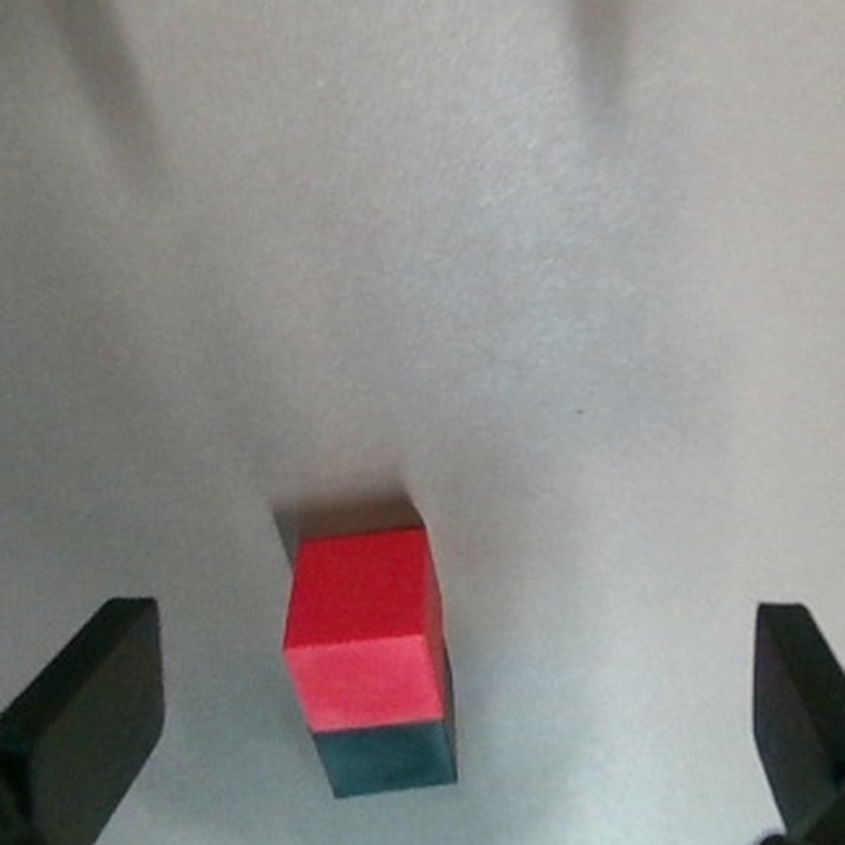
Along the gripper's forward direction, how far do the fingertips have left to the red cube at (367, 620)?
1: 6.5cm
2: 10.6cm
1
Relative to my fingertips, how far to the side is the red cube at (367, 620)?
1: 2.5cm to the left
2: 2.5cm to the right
1
